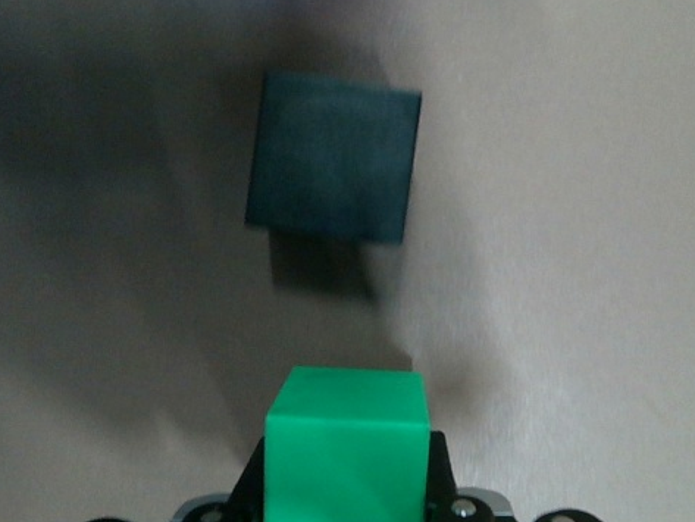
Tell me how far into the scene the green cube @ x=347, y=487 sits, measured from the camera.
Answer: 4.6 inches.
Report the depth value at point x=512, y=186.
Answer: 6.3 inches.
Depth of the black cube @ x=334, y=156 from the viewer?
Answer: 4.8 inches.
Please report the distance between the lens and point x=147, y=387.
Answer: 6.4 inches.
For the log: distance between the green cube @ x=347, y=487 and point x=293, y=369?
Answer: 1.7 inches.
Point x=309, y=47 is how far from the camera?
Answer: 6.2 inches.
